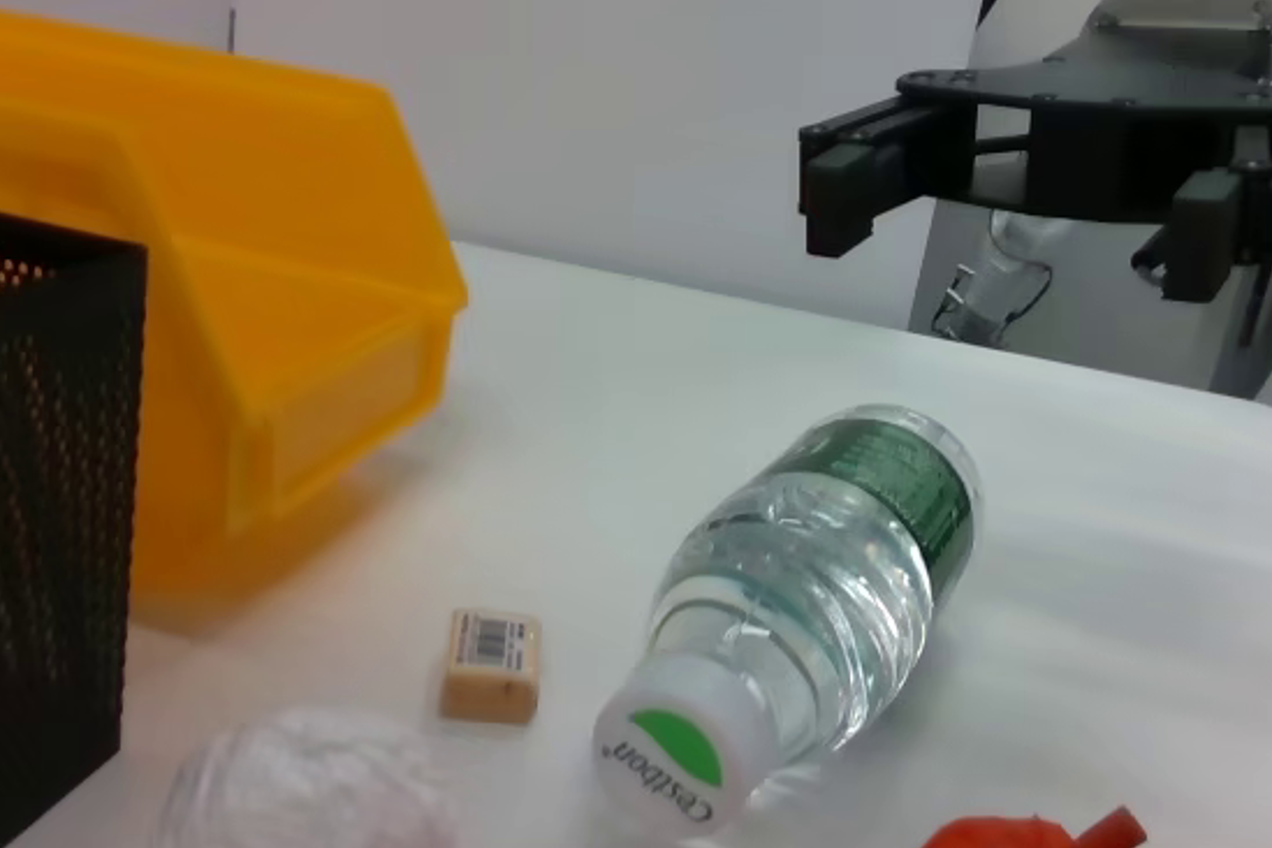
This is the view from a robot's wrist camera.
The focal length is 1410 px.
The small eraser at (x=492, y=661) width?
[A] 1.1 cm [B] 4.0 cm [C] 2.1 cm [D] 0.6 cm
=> [C] 2.1 cm
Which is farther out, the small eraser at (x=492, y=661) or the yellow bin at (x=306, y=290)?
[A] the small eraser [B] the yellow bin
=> [B] the yellow bin
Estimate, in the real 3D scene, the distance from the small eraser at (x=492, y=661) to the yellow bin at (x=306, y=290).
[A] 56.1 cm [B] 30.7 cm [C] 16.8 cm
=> [C] 16.8 cm
